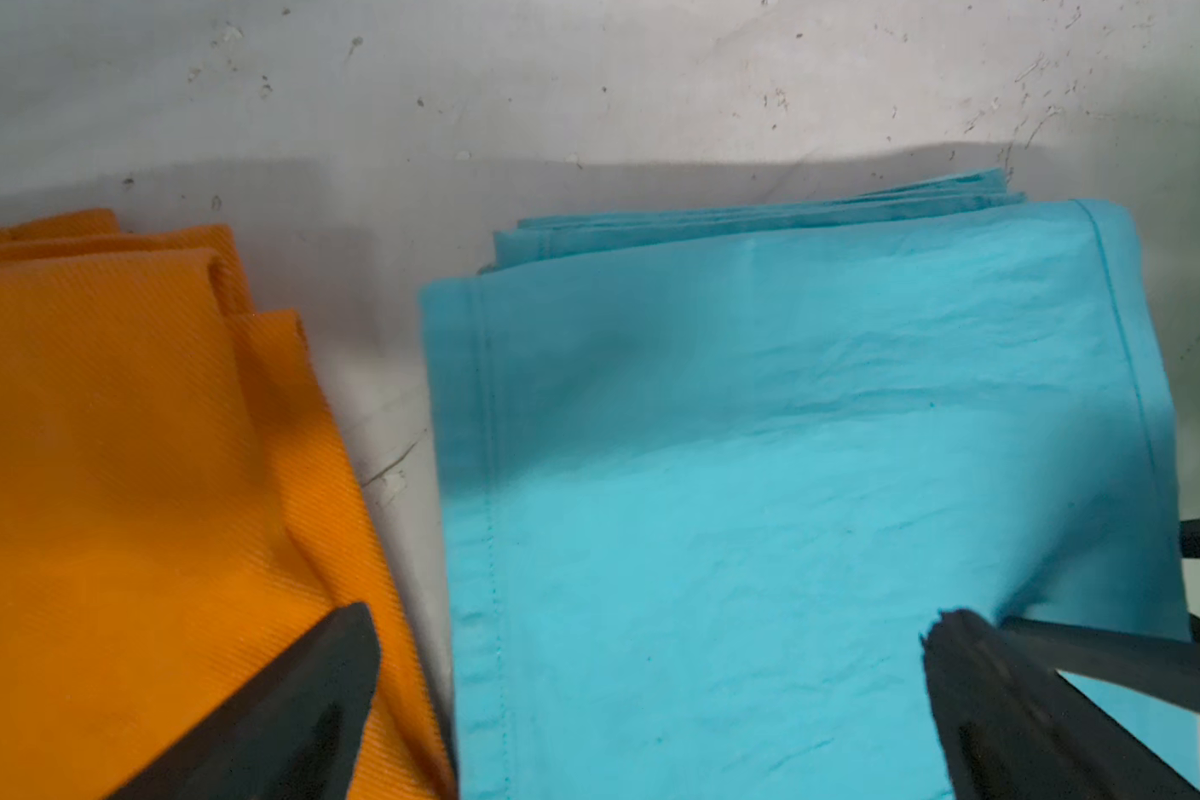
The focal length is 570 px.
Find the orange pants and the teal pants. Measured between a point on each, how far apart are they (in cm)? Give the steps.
Orange pants: pixel (77, 478), depth ≈ 12.2 cm
Teal pants: pixel (739, 478), depth ≈ 16.6 cm
Difference in the image plane ≈ 14.7 cm
Depth difference = 16.6 - 12.2 = 4.4 cm
Straight-line distance = √(difference in the image plane² + depth difference²) = √(14.7² + 4.4²) = 15.3 cm
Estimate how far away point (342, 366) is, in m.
0.169
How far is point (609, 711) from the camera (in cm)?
15.8
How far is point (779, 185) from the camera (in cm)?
20.4
